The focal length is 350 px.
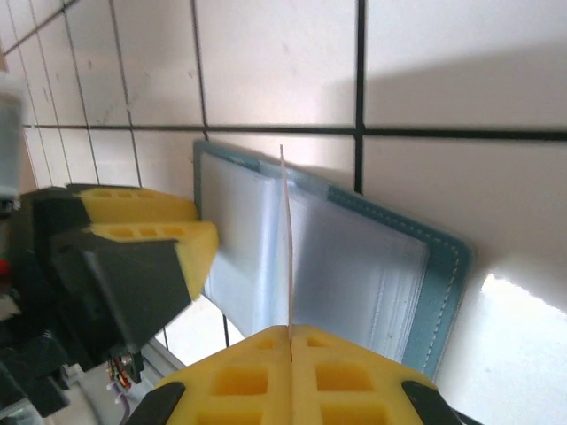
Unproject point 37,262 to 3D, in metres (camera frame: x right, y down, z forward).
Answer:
(-0.094, 0.018, 0.133)

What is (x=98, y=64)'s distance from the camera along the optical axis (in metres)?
0.278

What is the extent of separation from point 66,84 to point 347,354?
387 millimetres

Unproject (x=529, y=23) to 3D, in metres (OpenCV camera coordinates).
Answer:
(0.061, -0.048, 0.087)

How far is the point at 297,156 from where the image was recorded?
15.2 cm

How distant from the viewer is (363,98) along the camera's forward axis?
0.405 feet

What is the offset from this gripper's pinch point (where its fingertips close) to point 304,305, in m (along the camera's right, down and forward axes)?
(0.008, 0.007, 0.069)

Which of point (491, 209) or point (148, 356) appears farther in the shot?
point (148, 356)

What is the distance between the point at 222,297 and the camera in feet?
0.704

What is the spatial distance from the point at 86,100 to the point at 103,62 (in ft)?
0.203

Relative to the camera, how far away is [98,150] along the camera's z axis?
0.324 metres

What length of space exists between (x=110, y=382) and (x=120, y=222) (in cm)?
37.3

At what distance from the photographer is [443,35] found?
10.1 cm

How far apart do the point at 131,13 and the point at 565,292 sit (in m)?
0.263

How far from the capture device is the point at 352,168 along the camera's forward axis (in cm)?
13.4

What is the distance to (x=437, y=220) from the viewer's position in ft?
0.377

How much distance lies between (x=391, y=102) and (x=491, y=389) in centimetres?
10.2

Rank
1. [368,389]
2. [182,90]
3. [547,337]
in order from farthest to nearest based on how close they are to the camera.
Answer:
[182,90]
[547,337]
[368,389]

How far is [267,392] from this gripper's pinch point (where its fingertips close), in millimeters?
33

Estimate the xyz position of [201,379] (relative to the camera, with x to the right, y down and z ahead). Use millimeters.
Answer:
(-15, 30, 65)

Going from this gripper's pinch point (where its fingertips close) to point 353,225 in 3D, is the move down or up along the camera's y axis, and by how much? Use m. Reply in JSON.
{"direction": "up", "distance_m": 0.031}

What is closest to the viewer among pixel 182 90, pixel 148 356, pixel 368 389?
pixel 368 389

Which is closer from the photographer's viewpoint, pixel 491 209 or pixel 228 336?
pixel 491 209

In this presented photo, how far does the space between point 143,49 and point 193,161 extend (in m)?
0.083

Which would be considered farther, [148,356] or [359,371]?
[148,356]

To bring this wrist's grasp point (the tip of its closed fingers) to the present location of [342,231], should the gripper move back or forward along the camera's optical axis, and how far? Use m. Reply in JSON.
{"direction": "forward", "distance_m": 0.044}

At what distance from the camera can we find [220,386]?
6.9cm
